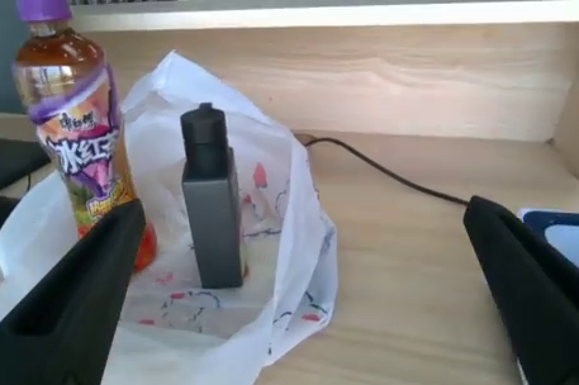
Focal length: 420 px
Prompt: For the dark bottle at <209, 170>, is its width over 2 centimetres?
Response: Yes.

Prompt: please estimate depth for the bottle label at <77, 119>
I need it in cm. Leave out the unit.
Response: 25.6

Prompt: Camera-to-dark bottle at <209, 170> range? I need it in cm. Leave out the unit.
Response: 26.2

